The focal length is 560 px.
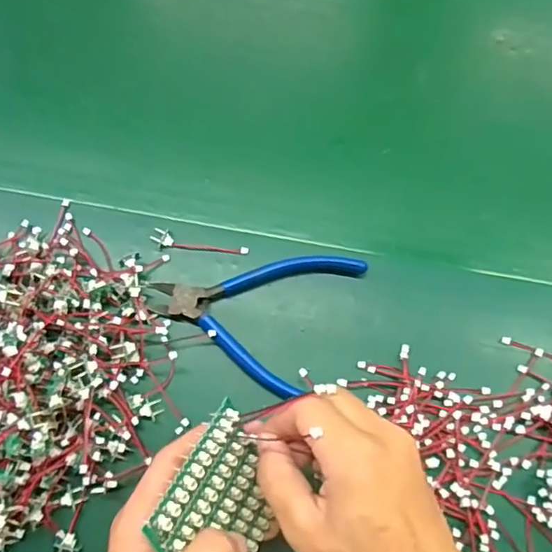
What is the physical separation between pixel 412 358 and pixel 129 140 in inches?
10.56

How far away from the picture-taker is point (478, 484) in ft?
1.140

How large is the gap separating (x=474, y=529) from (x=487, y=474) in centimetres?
3.4

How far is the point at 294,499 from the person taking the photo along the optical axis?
264 millimetres

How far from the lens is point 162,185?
0.428 meters

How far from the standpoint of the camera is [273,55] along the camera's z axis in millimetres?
458

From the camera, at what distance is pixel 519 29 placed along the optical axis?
18.86 inches

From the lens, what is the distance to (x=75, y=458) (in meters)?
0.337

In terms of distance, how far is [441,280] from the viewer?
39.4 cm

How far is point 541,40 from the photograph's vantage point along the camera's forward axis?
468mm

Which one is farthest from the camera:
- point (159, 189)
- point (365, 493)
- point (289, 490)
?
point (159, 189)

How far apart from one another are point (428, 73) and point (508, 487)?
1.015 feet

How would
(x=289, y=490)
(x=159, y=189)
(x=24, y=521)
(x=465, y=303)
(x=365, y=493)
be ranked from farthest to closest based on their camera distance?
(x=159, y=189) > (x=465, y=303) > (x=24, y=521) > (x=289, y=490) > (x=365, y=493)

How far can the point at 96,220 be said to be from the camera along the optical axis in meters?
0.406

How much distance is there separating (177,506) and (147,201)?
0.241 m

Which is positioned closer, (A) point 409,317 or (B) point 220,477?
(B) point 220,477

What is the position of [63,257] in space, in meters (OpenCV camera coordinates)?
(-0.146, -0.013, 0.379)

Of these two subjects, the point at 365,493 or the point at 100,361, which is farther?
the point at 100,361

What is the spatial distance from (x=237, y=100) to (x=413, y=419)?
273 millimetres

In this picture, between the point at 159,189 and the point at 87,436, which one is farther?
the point at 159,189

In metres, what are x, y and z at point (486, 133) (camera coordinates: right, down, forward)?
(0.156, -0.105, 0.433)

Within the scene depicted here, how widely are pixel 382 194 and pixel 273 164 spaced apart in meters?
0.085

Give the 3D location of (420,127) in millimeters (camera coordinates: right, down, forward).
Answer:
(109, -112, 439)
